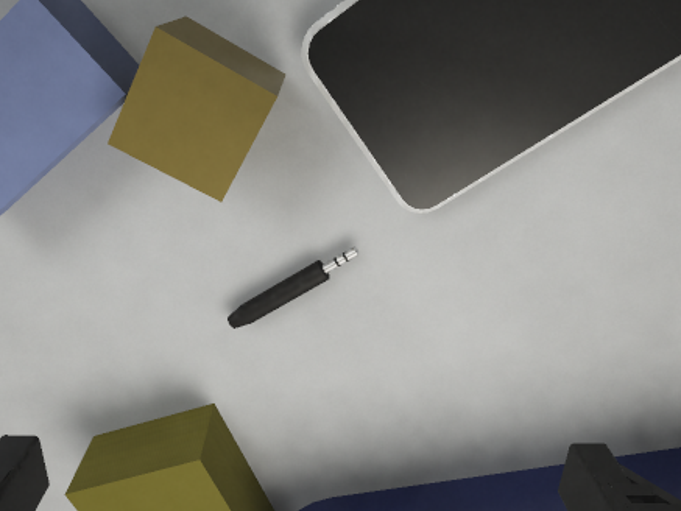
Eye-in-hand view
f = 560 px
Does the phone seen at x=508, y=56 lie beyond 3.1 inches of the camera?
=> Yes
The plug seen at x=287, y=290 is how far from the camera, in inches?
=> 7.8 inches
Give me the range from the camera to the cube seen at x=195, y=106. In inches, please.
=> 5.6 inches
